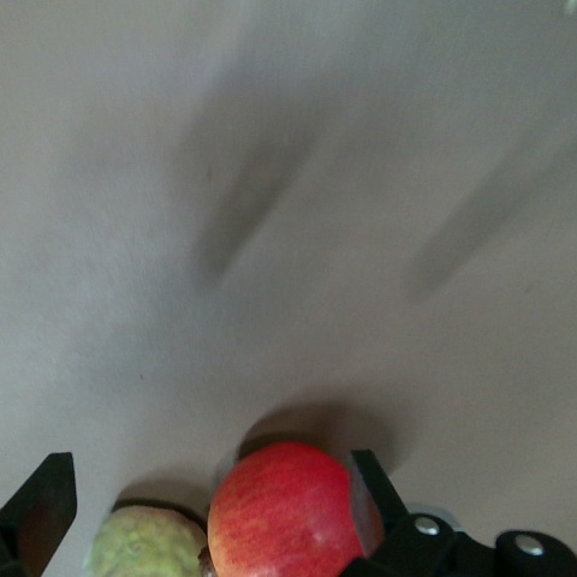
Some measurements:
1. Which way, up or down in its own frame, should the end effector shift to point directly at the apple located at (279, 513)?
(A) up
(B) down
B
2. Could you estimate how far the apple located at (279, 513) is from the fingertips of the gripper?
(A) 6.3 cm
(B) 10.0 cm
A
